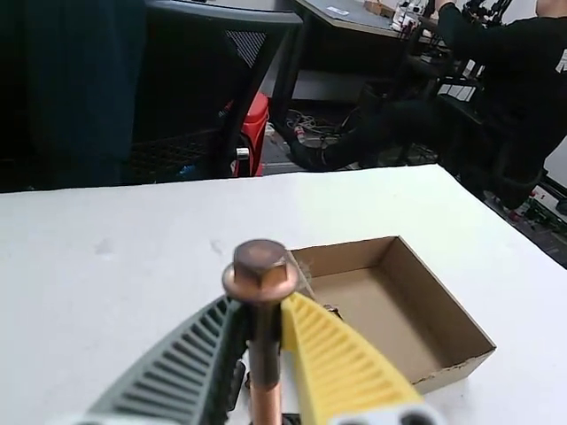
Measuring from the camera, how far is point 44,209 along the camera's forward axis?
1.565 ft

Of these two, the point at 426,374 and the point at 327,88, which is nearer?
the point at 426,374

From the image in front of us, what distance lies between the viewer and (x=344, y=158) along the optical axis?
74.12 inches

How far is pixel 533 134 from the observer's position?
136.6 cm

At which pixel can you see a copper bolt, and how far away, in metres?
[261,301], 0.113 metres

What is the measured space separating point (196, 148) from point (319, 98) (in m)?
1.855

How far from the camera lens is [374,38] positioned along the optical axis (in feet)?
7.841

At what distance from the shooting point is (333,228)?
1.939 feet

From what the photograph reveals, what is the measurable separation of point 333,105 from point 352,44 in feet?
1.289

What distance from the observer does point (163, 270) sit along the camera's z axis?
438 mm

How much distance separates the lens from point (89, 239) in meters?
0.452

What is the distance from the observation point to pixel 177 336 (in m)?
0.098

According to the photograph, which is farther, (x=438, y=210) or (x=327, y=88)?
(x=327, y=88)

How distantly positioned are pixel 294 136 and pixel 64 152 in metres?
1.606

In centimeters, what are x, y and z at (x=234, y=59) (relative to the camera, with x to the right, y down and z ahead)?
(-9.5, -28.9, 75.0)

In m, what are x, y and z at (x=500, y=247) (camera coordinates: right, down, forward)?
(0.353, 0.054, 0.660)

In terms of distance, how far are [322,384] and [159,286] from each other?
0.365m

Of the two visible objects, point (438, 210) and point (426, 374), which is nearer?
point (426, 374)
